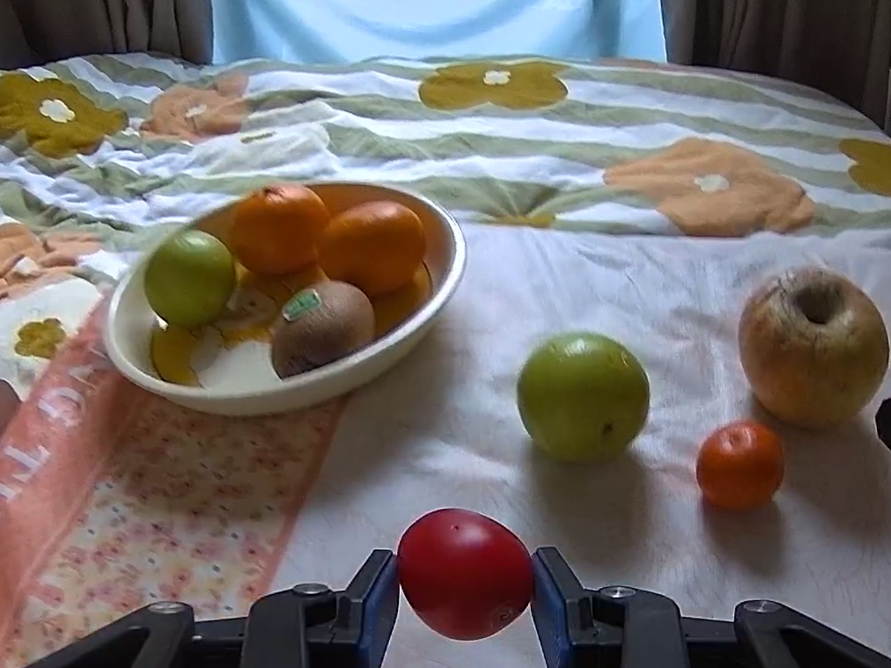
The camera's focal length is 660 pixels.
- From the camera's view, which side of the green apple located at 583,395 should I push, right or left, to slide it toward the kiwi located at 321,326?
- Right
- Going sideways from the right border of the picture to the kiwi located at 321,326, would the path cross the green apple located at 583,395's horizontal position?
- Yes
- Flicking between left and right images of a stereo camera here, which would appear to jump more: the kiwi located at 321,326 or the red tomato located at 465,572?
- The red tomato
- In the OpenGL convention, where the camera looks down the negative z axis, which object has a z value nearer to zero, the kiwi located at 321,326 or the red tomato located at 465,572?
- The red tomato
